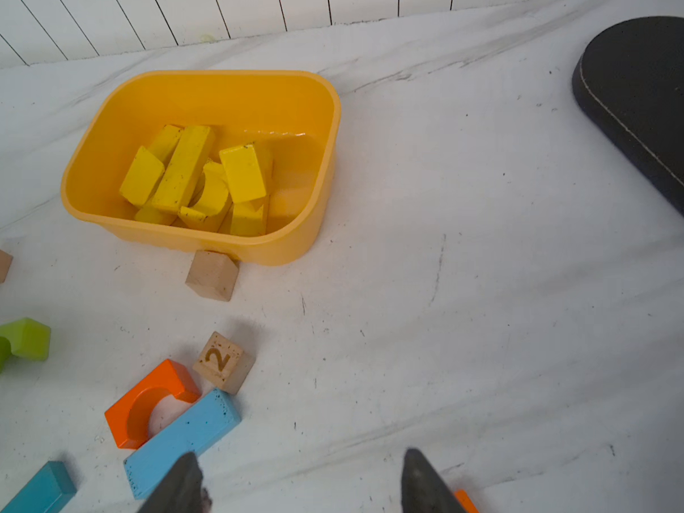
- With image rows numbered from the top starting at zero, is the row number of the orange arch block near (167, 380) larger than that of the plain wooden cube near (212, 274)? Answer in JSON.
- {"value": "yes"}
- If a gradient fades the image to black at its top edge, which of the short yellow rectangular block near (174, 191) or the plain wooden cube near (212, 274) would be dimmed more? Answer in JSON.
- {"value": "the short yellow rectangular block"}
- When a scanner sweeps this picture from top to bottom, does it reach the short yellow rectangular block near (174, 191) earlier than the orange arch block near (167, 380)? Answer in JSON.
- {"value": "yes"}
